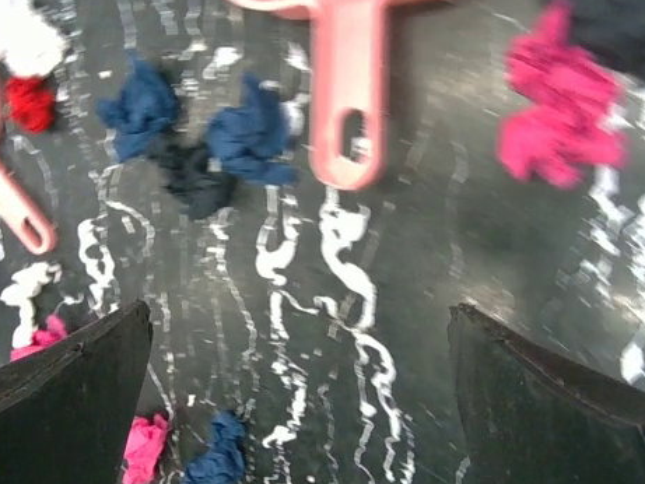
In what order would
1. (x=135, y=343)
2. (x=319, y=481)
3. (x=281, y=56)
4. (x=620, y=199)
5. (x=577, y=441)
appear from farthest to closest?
(x=319, y=481)
(x=281, y=56)
(x=620, y=199)
(x=135, y=343)
(x=577, y=441)

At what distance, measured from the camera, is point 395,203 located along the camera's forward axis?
0.865ft

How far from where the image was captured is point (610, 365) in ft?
0.787

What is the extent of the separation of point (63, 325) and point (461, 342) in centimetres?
31.0

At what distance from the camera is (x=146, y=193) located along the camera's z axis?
0.319 meters

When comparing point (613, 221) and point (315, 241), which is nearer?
point (613, 221)

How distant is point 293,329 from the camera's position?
29.7 centimetres

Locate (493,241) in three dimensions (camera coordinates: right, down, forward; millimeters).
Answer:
(77, 0, 250)

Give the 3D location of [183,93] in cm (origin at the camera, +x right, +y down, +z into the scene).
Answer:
(-7.6, -8.1, 29.7)

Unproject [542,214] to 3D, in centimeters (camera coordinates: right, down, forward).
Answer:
(9.5, -1.2, 24.0)

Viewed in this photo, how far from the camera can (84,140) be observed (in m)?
0.330

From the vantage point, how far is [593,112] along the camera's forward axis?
0.205 metres

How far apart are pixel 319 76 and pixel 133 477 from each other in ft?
0.891

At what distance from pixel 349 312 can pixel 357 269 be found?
2.4cm

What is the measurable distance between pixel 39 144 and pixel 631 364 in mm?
351

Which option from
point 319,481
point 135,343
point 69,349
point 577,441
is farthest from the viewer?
point 319,481

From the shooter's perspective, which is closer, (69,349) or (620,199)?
(69,349)

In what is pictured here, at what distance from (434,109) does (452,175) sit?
31 millimetres

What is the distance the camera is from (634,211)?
226mm

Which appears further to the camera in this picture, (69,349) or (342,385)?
(342,385)

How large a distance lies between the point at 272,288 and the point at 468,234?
10.8 cm

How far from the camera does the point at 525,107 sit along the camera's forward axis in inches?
9.25

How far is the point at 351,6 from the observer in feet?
0.728
